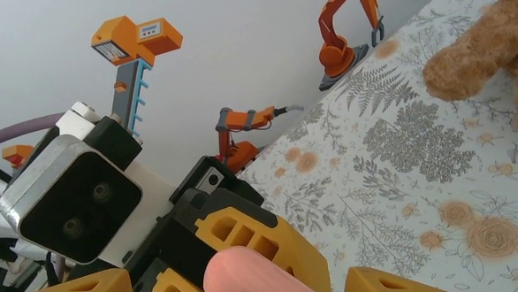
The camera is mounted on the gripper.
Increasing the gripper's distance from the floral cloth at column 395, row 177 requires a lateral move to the left.
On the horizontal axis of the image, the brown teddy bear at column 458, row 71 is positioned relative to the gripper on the right.
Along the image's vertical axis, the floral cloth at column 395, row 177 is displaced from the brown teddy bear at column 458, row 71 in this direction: down.
